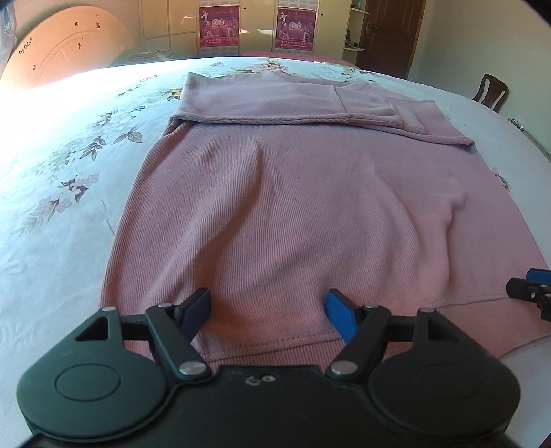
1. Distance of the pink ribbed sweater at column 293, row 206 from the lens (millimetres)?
205mm.
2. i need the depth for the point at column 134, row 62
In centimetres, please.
133cm.
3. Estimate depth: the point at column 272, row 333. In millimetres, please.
137mm.
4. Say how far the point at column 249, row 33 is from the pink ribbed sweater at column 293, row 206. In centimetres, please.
261cm.
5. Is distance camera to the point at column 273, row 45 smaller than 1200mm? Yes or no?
No.
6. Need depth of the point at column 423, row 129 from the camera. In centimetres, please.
33cm.
